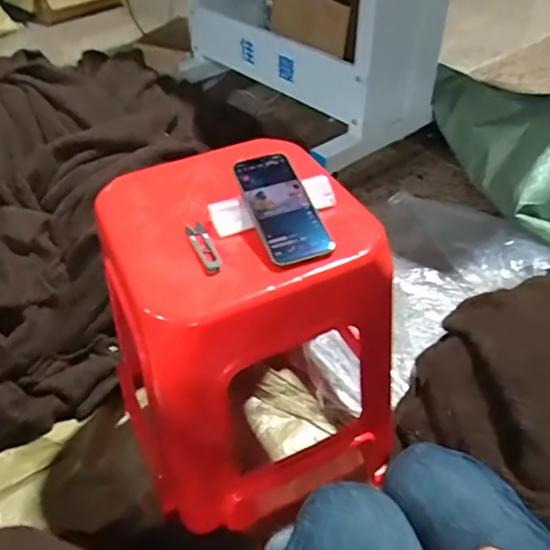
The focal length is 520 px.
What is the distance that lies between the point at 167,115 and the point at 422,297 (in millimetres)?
765

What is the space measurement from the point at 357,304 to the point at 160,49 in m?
1.829

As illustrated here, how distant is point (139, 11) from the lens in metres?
2.229

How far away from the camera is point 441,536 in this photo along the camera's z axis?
1.502 ft

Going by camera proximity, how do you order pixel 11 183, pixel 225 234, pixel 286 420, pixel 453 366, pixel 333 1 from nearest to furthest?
1. pixel 225 234
2. pixel 453 366
3. pixel 286 420
4. pixel 11 183
5. pixel 333 1

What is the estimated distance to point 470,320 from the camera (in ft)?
3.033

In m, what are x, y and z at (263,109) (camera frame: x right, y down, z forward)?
(-0.047, -0.669, 2.100)

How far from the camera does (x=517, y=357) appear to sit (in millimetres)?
799

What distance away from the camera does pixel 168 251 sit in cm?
60.2

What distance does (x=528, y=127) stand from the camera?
127.9 centimetres

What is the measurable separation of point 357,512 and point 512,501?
0.160 m

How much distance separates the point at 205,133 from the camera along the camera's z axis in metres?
1.507

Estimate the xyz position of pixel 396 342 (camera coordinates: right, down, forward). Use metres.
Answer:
(0.263, 0.148, 1.134)

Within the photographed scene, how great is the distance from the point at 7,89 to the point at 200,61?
1.012m

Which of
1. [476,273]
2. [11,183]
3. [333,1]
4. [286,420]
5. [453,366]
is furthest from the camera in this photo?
[333,1]

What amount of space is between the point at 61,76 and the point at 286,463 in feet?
3.304

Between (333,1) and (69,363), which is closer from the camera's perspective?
(69,363)

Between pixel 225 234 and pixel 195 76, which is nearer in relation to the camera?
pixel 225 234

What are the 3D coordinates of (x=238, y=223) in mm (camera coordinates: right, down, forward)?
(-43, -61, 617)

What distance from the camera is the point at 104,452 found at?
948 mm

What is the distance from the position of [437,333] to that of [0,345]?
885 millimetres

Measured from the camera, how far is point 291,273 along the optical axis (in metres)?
0.571

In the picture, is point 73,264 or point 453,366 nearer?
point 453,366
